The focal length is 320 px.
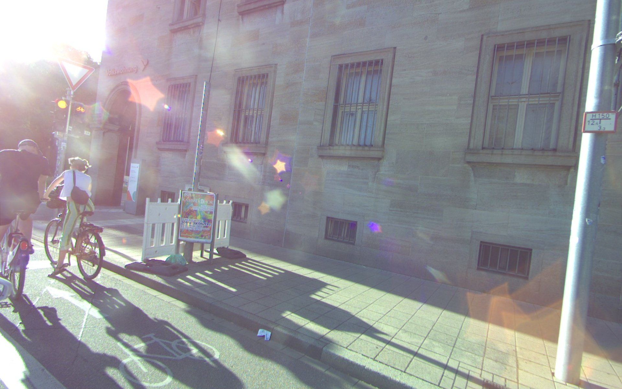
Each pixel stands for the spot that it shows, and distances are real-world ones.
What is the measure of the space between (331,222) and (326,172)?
121 centimetres

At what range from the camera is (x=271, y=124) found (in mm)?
8819

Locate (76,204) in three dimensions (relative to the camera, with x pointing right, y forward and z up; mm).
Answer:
(-3435, 4661, -13)

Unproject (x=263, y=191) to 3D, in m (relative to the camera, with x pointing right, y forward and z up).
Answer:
(-1.35, 8.82, 0.30)

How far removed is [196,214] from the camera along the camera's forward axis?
577 cm

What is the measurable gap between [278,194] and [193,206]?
3078mm

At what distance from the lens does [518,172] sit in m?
5.80

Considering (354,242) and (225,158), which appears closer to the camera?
(354,242)

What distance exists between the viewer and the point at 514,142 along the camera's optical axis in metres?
6.07

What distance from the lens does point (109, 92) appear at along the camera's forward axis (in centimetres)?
1348

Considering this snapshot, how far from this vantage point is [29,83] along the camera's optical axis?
33683 mm

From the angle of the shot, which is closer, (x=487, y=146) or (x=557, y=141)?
(x=557, y=141)

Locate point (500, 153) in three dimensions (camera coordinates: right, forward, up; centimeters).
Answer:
(345, 586, 88)

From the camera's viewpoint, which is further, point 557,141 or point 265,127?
point 265,127

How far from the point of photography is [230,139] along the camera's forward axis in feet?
31.1

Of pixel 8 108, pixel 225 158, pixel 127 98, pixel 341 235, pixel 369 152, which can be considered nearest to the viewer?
pixel 369 152

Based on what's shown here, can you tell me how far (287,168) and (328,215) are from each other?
1.71m

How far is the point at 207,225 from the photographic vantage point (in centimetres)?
579

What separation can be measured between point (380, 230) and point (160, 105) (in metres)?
9.20

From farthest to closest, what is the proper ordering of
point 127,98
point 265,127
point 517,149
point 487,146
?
point 127,98 > point 265,127 > point 487,146 > point 517,149

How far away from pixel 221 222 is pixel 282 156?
102 inches

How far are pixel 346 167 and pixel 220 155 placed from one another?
4269mm

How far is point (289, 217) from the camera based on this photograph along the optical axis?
8.35m
